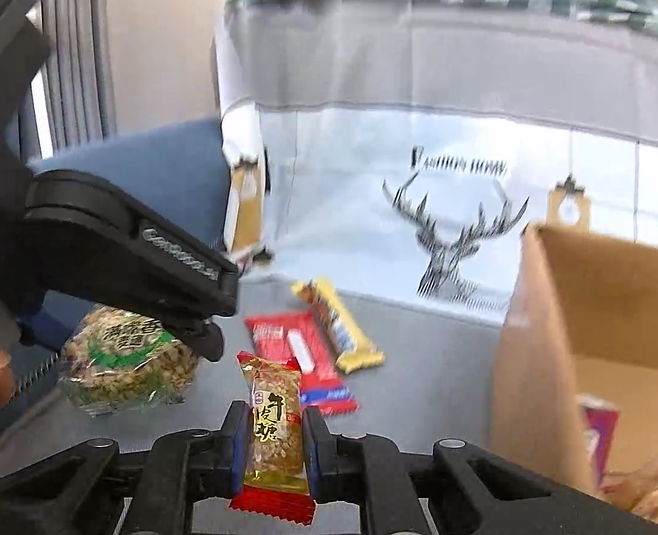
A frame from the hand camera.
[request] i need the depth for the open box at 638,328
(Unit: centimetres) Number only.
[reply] 30.4
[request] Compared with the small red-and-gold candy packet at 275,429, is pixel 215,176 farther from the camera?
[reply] yes
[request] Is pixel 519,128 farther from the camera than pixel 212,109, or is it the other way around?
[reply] pixel 212,109
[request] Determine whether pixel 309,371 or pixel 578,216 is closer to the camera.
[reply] pixel 309,371
